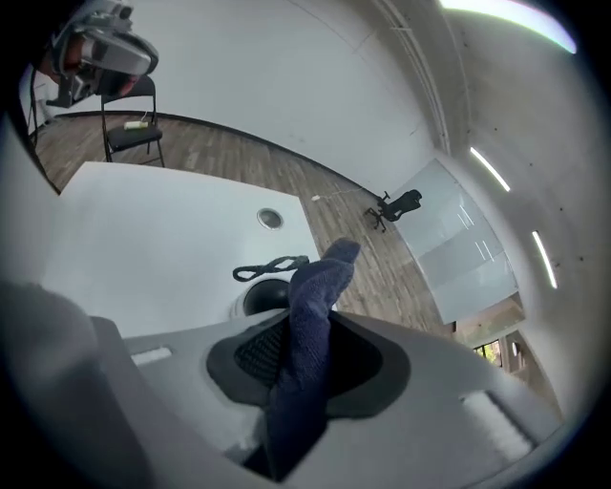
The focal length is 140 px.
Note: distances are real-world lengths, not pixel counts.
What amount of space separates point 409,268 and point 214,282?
3555mm

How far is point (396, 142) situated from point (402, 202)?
1.632 metres

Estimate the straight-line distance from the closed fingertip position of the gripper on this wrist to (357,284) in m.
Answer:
1.615

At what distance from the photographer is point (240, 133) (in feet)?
6.240

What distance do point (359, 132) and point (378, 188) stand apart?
195.7 cm

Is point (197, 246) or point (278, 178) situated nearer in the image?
point (197, 246)

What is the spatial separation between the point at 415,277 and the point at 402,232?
1485mm

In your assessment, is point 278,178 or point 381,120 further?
point 381,120

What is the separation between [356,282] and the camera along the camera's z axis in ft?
5.140

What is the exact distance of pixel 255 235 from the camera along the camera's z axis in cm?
27.8

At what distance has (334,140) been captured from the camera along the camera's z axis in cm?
243.9

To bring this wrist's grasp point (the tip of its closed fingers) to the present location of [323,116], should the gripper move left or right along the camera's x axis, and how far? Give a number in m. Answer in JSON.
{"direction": "right", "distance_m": 0.263}

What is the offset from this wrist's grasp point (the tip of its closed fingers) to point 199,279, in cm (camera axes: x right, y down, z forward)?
(-15.3, 0.3, 7.4)

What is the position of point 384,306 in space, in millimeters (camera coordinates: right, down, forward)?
(958, 815, 1610)

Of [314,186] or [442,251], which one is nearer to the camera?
[314,186]

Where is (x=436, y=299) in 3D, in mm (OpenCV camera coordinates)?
(3379, 1527, 2906)

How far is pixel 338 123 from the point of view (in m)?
2.151

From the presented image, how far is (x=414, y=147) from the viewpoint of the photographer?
279.1 centimetres

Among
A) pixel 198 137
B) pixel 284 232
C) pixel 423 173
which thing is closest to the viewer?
pixel 284 232

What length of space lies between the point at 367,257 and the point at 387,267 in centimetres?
53.3

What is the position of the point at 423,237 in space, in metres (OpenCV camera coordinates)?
(3.127, -0.108, 3.320)

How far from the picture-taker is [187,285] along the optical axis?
167 millimetres

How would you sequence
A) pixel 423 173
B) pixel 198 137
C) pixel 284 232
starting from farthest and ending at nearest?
pixel 423 173
pixel 198 137
pixel 284 232

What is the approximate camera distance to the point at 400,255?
9.406 feet

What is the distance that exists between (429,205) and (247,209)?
4.589 metres

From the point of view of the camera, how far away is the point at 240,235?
10.18 inches

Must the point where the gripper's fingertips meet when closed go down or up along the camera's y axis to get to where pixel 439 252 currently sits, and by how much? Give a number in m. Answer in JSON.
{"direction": "down", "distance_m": 0.239}
